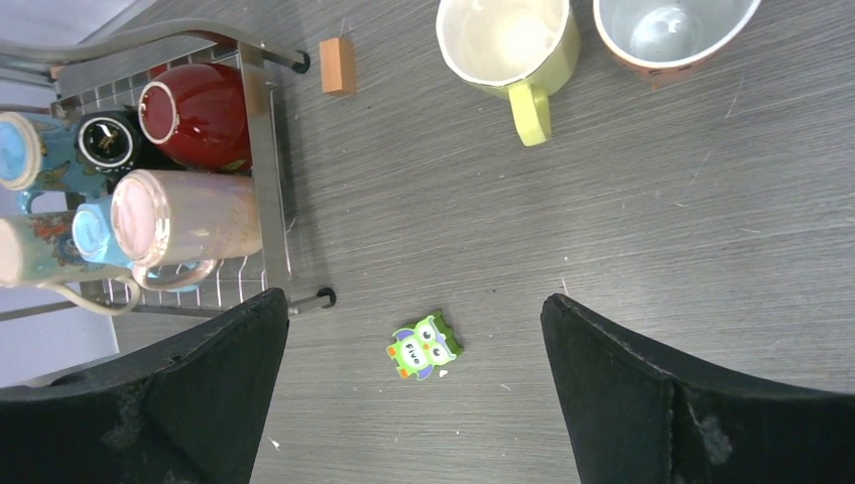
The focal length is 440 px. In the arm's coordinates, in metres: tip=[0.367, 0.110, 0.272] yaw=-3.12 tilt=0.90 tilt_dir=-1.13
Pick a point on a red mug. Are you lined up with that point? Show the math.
Red mug: pixel (197, 116)
Where the gripper would land if lowered vertically: (554, 246)
Error right in the image ≈ -0.302 m
Error up in the image ≈ 0.121 m
Image right, in the arm's axes = (cos(yaw), sin(yaw)) = (cos(-3.12), sin(-3.12)) = (-1.000, -0.022)
Image up, in the arm's axes = (-sin(yaw), cos(yaw)) = (0.022, -1.000)
Move = error right · image right + error up · image up = -0.302 · (-1.000, -0.022) + 0.121 · (0.022, -1.000) = (0.305, -0.114) m
Goal = tip + move = (0.367, 0.110) + (0.305, -0.114) = (0.672, -0.004) m
Length of the move = √(0.305² + (-0.114)²) = 0.326 m
Lined up (within 0.02 m)? 0.326 ≥ 0.02, so no
